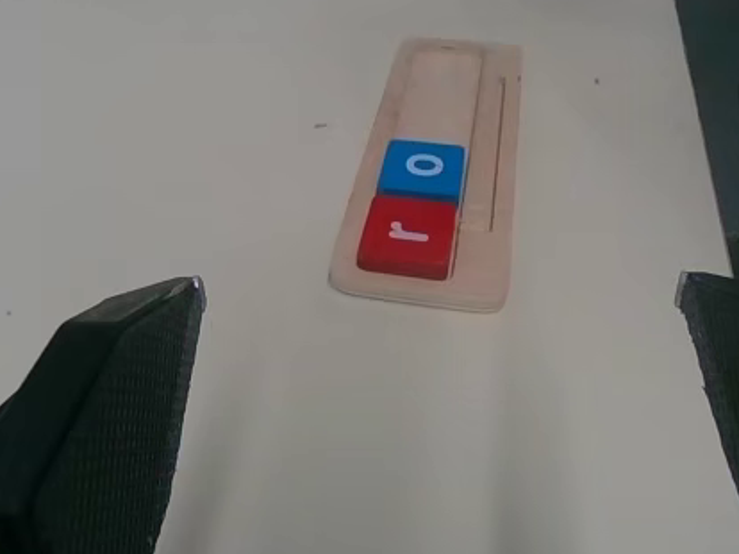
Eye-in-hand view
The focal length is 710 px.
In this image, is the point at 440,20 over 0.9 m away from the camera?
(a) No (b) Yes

a

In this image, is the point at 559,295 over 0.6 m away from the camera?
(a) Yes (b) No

b

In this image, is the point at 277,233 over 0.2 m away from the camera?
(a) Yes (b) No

a

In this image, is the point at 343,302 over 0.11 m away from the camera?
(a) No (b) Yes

b

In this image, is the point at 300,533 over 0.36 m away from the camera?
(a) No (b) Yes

a

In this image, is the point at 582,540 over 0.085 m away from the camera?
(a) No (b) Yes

b

